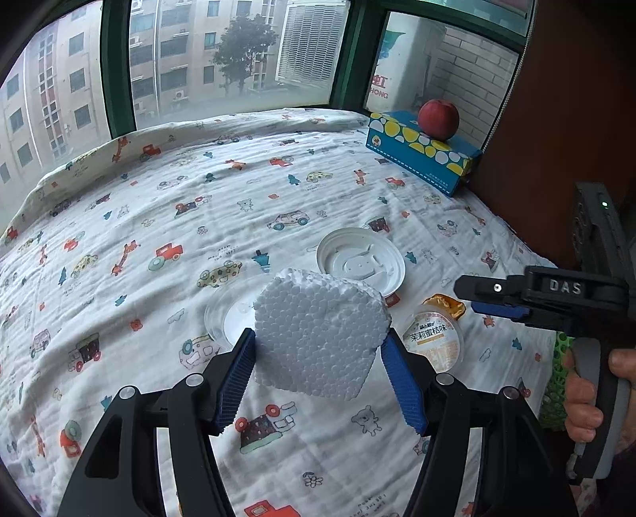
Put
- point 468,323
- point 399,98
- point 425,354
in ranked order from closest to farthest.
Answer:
point 425,354 < point 468,323 < point 399,98

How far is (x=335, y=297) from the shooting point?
10.6 centimetres

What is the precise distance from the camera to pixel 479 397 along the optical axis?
62 millimetres

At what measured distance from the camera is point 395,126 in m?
0.403

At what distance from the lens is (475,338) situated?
0.228m

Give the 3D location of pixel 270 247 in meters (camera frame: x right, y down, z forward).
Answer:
(-0.053, -0.026, 0.270)

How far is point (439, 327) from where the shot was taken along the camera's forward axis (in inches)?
7.70

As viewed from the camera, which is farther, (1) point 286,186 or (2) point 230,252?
(1) point 286,186

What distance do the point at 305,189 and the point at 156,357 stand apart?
11.46 inches

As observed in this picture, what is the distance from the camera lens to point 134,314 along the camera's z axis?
189 mm

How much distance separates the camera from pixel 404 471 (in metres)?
0.142

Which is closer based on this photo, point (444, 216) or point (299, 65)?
point (444, 216)

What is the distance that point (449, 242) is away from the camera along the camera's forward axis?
12.75 inches

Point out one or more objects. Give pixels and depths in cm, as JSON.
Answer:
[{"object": "cartoon-print cotton sheet", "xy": [167, 190], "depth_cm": 31.0}, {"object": "red apple", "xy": [438, 119], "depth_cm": 34.8}, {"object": "chunky white polystyrene foam block", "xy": [320, 337], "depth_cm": 10.8}, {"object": "blue spotted tissue box", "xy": [421, 153], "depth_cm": 39.7}]

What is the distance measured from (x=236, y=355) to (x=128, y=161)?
1.550 ft

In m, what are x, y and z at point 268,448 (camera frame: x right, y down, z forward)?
(-0.037, 0.134, 0.146)

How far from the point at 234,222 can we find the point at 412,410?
27.7cm

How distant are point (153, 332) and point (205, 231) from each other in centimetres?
13.6
